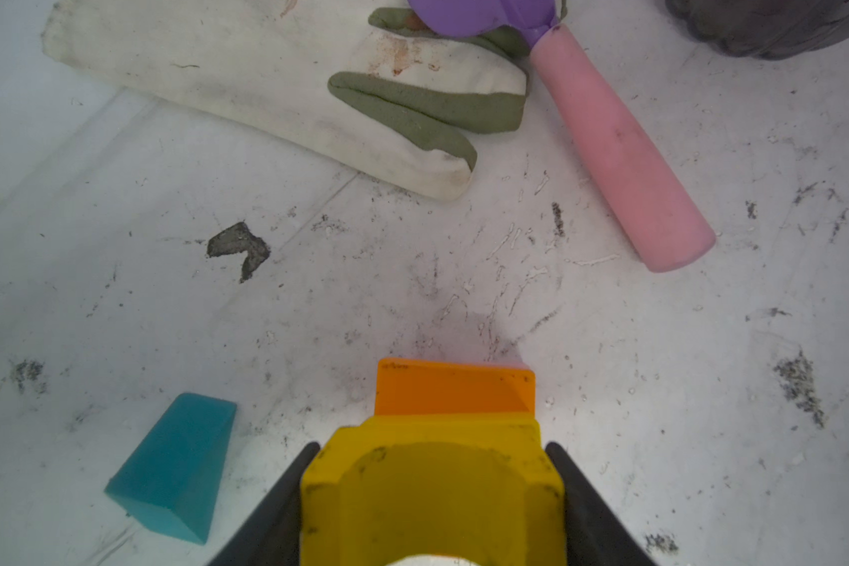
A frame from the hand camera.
To pan the camera from the pink handle toward the teal block near 165,486, which way should it turn, left or right?
A. right
B. left
Answer:
B.
Which side of the pink handle do I nudge, right or left, so it ends up closer to the middle of the image?
A. left
B. right
Answer:
B.
A box must be placed so both the teal block near 165,486 and the glove are to its left in the image. Which one should it sit just beside, the glove or the teal block near 165,486?
A. the glove
B. the teal block
Answer:
A.
In image coordinates where y increases downward, which object has the smaller y value: the orange block near 418,386 or the teal block near 165,486?
A. the orange block
B. the teal block
Answer:
A.
Should a stitched panorama frame go on the left or right edge to reveal more space on the side of the gripper opposite the glove?
A. left
B. right
Answer:
B.
